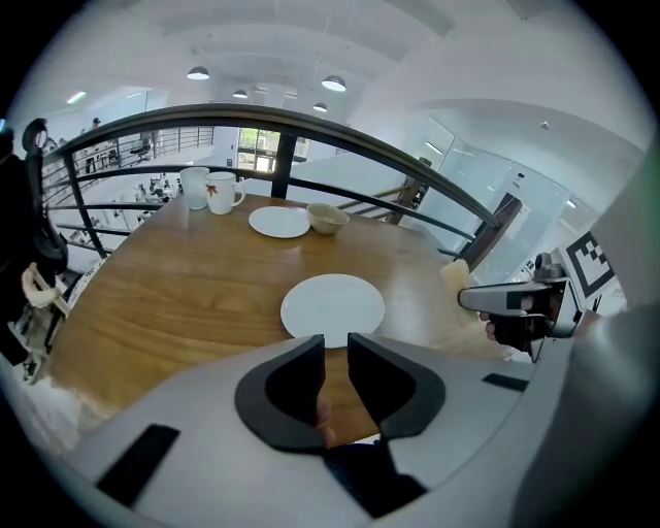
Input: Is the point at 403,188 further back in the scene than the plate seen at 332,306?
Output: yes
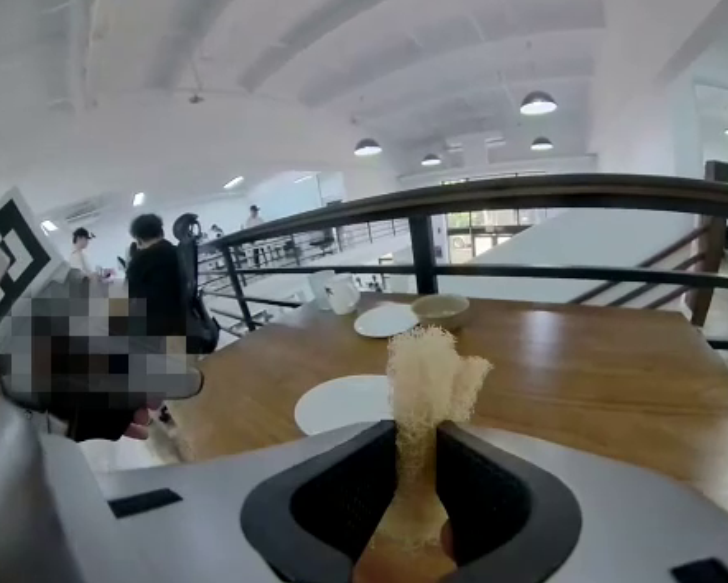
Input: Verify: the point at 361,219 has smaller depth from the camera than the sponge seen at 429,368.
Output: no
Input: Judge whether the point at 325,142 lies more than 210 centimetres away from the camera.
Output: yes
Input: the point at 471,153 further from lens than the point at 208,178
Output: yes
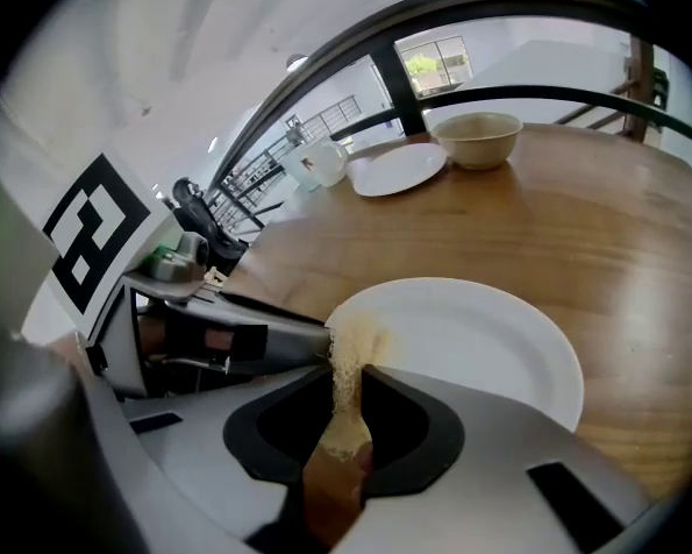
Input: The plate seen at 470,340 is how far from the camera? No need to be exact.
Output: Depth: 9 centimetres.
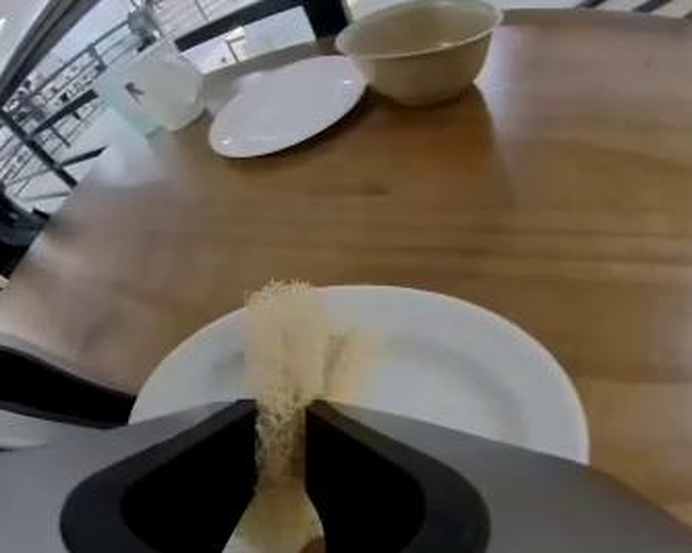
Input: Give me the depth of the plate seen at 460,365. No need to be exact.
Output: The depth is 11 centimetres.
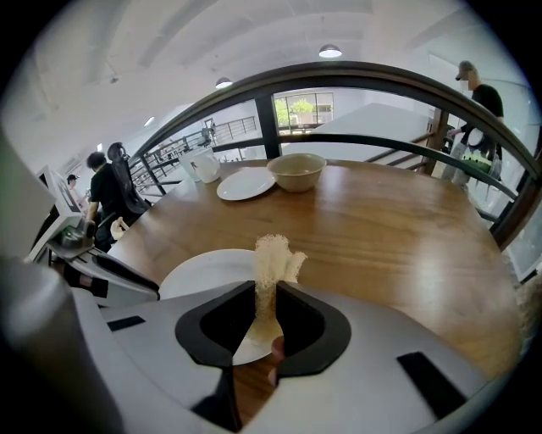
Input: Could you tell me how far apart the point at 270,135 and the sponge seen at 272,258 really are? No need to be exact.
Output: My estimate is 47 centimetres.
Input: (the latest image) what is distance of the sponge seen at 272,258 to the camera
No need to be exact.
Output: Depth: 11 centimetres.
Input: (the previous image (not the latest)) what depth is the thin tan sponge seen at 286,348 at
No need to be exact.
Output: 11 centimetres, roughly.
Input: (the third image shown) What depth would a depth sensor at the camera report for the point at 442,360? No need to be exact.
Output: Roughly 10 centimetres.
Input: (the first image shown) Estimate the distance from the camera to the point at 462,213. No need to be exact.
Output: The camera is 290 centimetres from the point at 462,213.
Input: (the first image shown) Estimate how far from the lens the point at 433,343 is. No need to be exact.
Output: Close to 24 centimetres.
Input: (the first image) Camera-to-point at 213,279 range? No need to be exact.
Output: Approximately 21 centimetres.
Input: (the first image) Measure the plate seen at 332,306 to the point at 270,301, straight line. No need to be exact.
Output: That's roughly 10 centimetres.
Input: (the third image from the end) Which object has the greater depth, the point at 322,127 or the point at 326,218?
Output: The point at 322,127 sits farther back.
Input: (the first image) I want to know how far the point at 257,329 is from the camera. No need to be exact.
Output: 18 centimetres from the camera.
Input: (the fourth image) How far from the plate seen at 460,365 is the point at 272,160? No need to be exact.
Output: Roughly 19 centimetres.
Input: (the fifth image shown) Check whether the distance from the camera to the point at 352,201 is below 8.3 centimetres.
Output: no
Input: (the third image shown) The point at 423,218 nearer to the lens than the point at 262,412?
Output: no
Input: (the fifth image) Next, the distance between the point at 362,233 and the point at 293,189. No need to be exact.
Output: ~14 centimetres
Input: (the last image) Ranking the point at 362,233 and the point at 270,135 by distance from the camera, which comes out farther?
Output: The point at 270,135 is deeper.
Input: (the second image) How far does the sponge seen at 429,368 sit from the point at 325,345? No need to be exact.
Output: About 44 centimetres.
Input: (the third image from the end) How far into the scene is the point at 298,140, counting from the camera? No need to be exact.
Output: I'd estimate 352 centimetres.
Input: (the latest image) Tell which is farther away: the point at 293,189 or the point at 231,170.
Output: I think the point at 231,170.
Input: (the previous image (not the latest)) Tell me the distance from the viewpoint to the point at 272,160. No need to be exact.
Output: Depth: 22 centimetres.
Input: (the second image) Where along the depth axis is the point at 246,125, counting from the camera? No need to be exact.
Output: 363 centimetres.
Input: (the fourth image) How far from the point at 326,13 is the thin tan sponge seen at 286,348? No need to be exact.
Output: That's roughly 47 centimetres.
